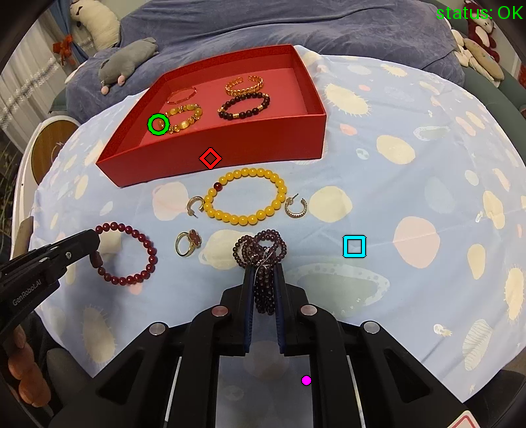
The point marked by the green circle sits 24.6 cm from the camera.
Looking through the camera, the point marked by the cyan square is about 13.7 cm away.
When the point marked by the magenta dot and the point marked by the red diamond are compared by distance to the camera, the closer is the point marked by the magenta dot.
